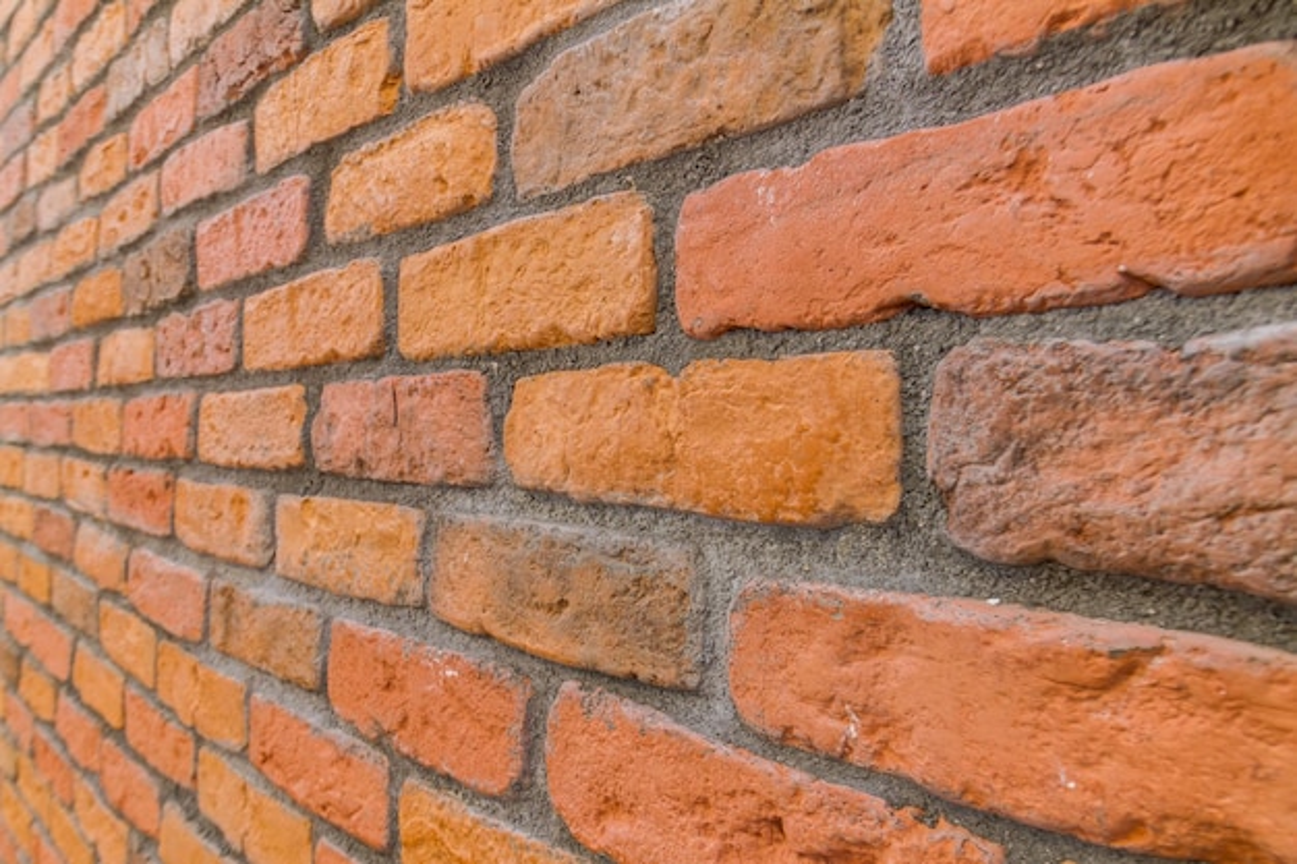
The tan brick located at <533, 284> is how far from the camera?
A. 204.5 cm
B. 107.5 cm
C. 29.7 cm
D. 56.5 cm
D
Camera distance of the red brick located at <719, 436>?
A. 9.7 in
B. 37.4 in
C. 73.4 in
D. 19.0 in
D
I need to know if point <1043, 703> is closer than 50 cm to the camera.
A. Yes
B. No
A
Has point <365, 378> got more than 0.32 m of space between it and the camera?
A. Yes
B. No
A
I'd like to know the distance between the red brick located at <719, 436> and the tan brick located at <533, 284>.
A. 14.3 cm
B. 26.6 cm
A
